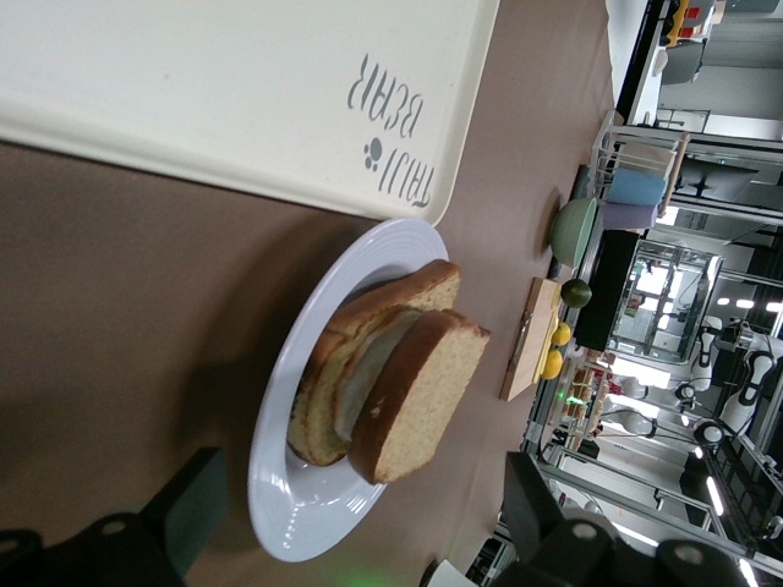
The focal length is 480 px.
Getting the TCP in line with the plate at (306, 506) takes 2 inches to the left and 3 inches down.
In the pointing direction, the distance still to close between the jaws and the plate at (306, 506) is 4 inches.
The lateral and vertical move bringing the gripper in line with the tray at (333, 104) is 1 inch to the left and 6 inches up.
The approach-axis offset between the TCP and the tray at (333, 104) is 3 inches.
